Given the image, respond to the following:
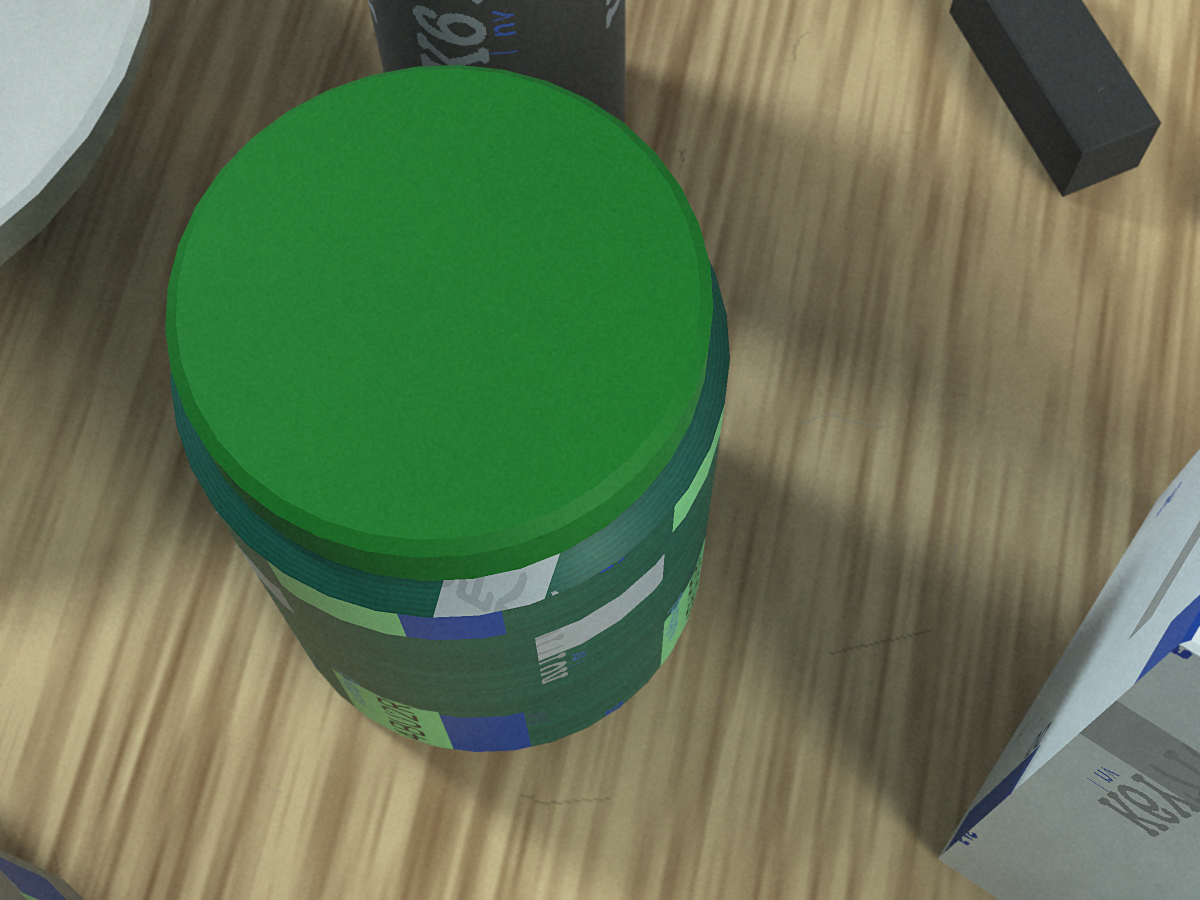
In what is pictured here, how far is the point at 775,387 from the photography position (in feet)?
1.271

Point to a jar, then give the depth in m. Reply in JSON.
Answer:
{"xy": [457, 396], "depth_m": 0.253}

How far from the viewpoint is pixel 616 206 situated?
0.868 feet

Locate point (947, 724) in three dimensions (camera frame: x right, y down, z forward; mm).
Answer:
(71, 56, 359)

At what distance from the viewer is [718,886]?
34.8cm

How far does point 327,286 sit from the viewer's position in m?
0.260

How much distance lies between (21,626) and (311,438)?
0.148 meters

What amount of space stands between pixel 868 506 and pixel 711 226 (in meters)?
0.076

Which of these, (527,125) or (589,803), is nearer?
(527,125)

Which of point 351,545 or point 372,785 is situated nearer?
point 351,545

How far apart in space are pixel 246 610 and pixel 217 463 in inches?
4.81

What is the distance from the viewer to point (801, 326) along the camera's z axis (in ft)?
1.289

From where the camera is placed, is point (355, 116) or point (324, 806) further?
point (324, 806)

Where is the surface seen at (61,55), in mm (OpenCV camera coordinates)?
(-126, -92, 409)

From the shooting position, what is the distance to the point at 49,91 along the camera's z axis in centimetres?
40.9

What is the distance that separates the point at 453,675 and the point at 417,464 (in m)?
0.058

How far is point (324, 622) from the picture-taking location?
284 millimetres

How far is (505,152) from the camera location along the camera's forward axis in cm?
26.8
